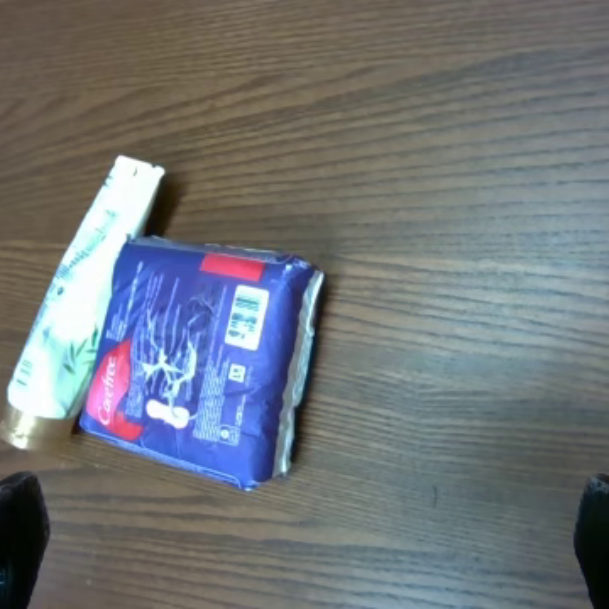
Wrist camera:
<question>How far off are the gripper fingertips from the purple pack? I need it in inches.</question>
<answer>8 inches</answer>
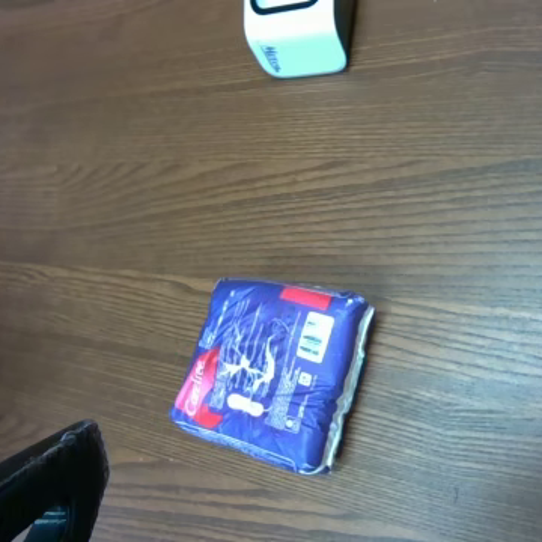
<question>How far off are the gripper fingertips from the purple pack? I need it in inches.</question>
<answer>10 inches</answer>
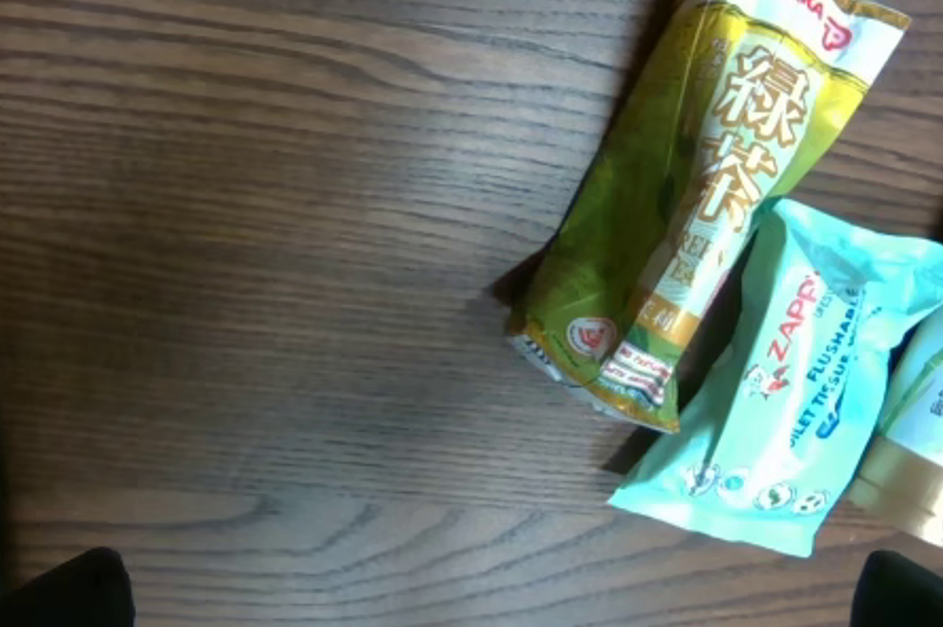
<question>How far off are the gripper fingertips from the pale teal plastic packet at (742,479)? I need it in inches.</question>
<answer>6 inches</answer>
